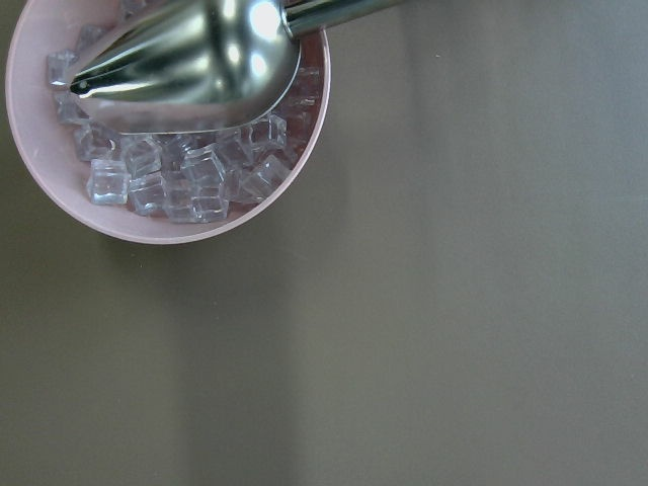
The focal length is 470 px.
What's the straight distance from pixel 529,391 over to pixel 481,167? Use centimeters. Tell me briefly.
The distance is about 17 cm.

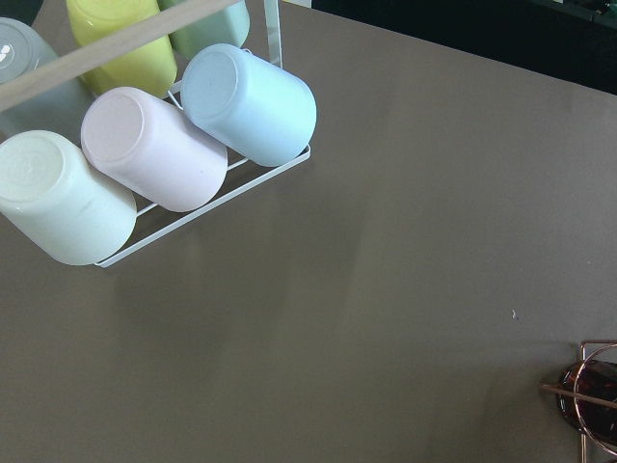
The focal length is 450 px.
What's the straight distance from pixel 540,287 over to pixel 271,95? Use centimeters. Tell me briefly.
The distance is about 31 cm.

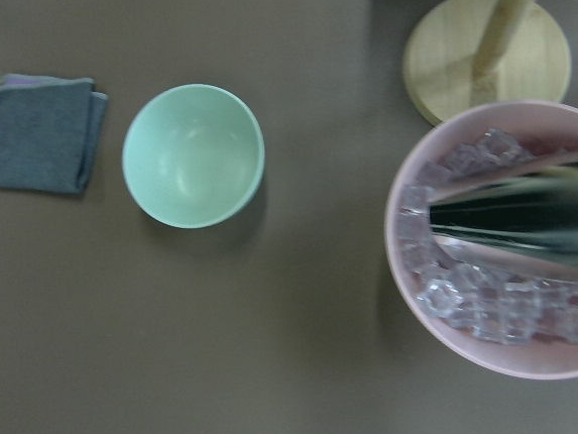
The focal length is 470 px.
What's the straight distance from pixel 490,187 over to pixel 367,344? Use centimeters. Tell me briefly.
The distance is about 18 cm.

